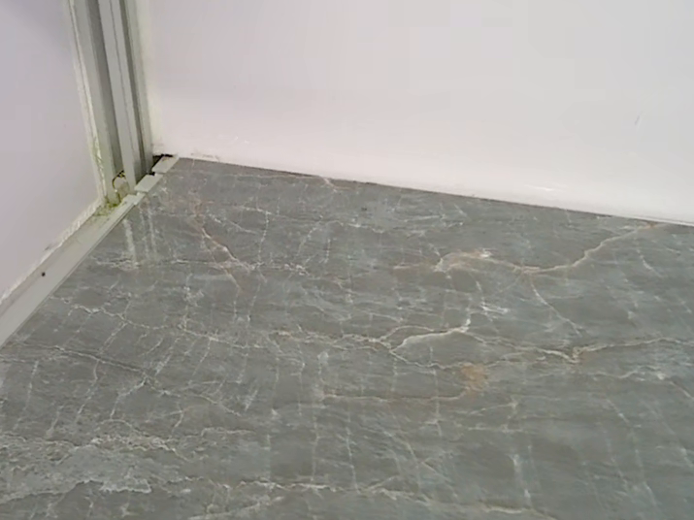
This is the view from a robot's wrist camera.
From the lens, the spot at (251, 364) is about 30 centimetres away.
The spot at (409, 165) sits 47 centimetres from the camera.
Along the camera's viewing axis, the spot at (678, 223) is 42 centimetres out.
From the camera, the spot at (350, 31) is more distant than the spot at (664, 503) by 18 centimetres.
The distance between the lens and the spot at (201, 64) is 47 centimetres.
From where the picture was taken, the spot at (431, 82) is about 44 centimetres away.
